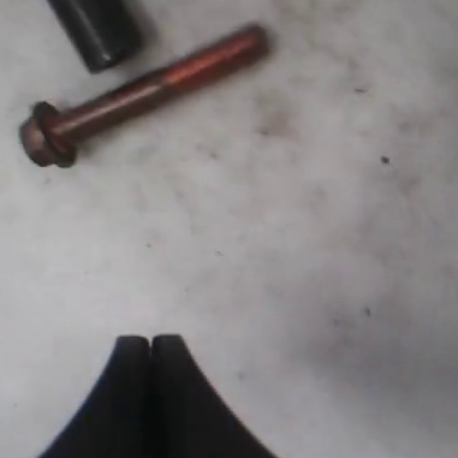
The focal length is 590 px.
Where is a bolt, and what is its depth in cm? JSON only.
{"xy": [51, 132], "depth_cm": 17.0}
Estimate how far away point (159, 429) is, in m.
0.094
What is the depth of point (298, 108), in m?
0.160
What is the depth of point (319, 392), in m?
0.186
